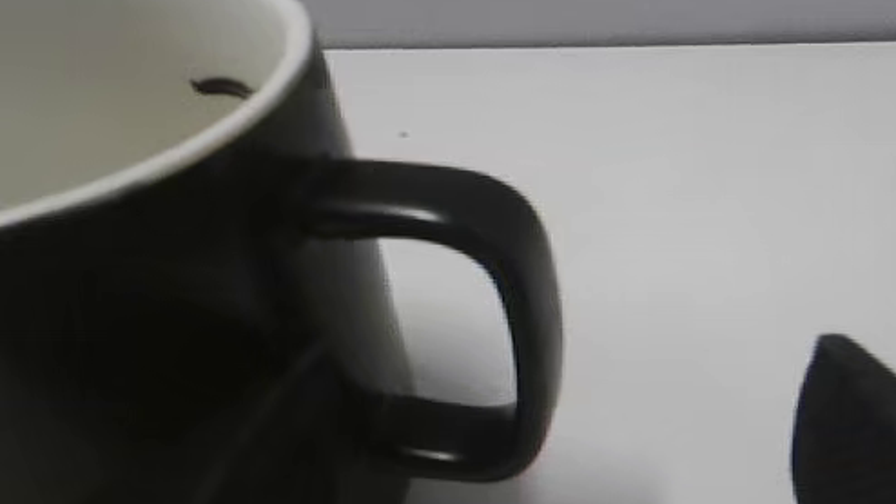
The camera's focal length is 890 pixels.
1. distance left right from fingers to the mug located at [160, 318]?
0.046 metres left, roughly.
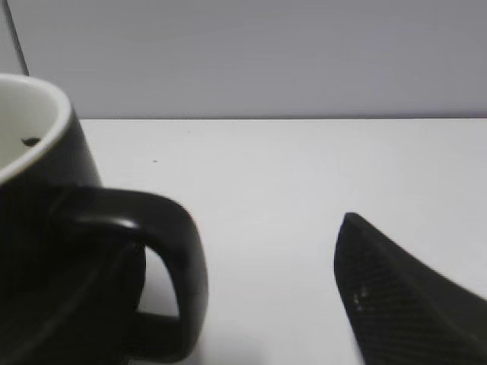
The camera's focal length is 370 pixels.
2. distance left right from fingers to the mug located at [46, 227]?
0.042 metres left, roughly.
